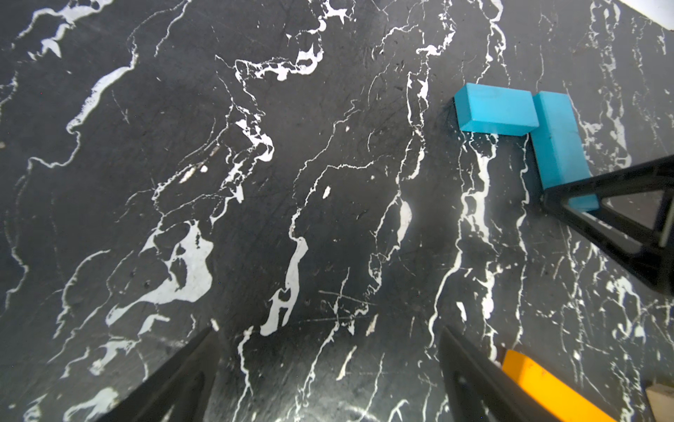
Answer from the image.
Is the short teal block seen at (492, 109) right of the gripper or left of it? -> right
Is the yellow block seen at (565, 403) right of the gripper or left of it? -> right
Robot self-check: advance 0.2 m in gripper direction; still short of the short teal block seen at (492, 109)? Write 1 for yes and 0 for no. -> 0
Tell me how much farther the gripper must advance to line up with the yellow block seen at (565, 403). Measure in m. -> around 0.01 m
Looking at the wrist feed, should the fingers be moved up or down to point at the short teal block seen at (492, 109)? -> up
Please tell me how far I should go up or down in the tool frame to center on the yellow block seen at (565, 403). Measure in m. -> 0.07 m down
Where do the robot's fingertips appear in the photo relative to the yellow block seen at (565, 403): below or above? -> above
